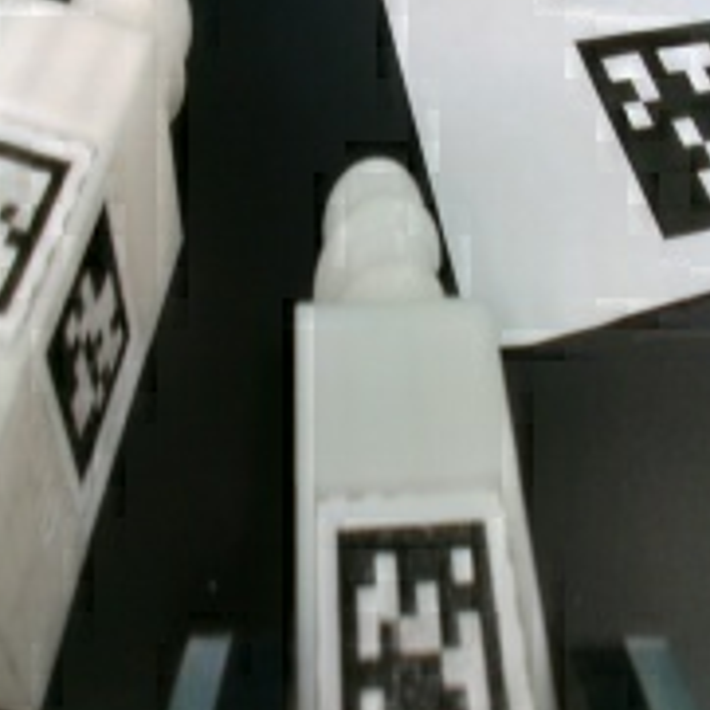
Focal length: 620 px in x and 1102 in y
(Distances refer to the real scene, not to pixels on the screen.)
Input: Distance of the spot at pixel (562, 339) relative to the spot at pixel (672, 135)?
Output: The Euclidean distance from the spot at pixel (672, 135) to the spot at pixel (562, 339) measures 5.9cm.
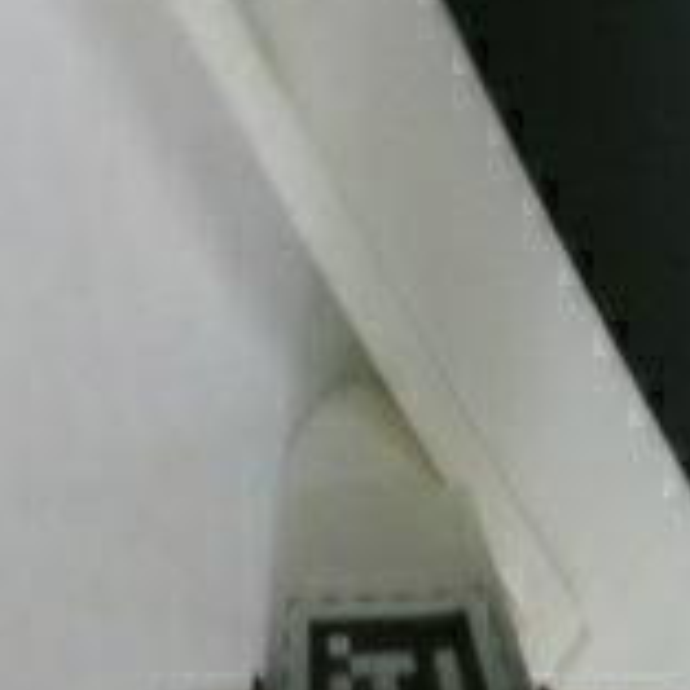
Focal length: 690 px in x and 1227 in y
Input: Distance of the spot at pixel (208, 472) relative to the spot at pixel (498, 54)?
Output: The Euclidean distance from the spot at pixel (498, 54) to the spot at pixel (208, 472) measures 7.1cm.
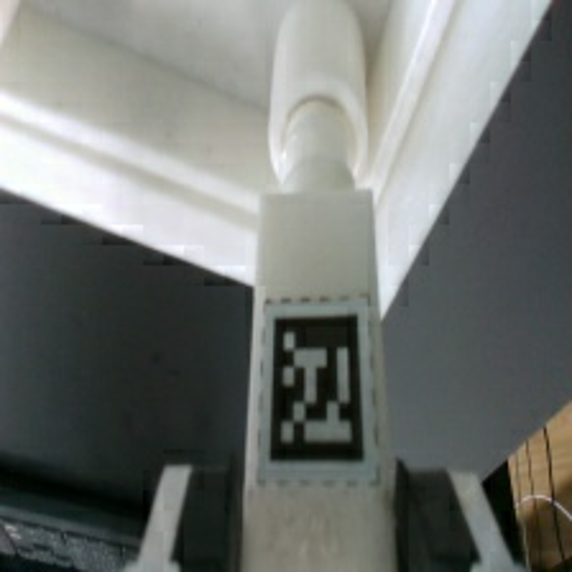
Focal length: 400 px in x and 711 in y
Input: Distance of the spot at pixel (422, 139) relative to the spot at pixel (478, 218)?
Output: The Euclidean distance from the spot at pixel (478, 218) to the spot at pixel (422, 139) measures 7.4cm.
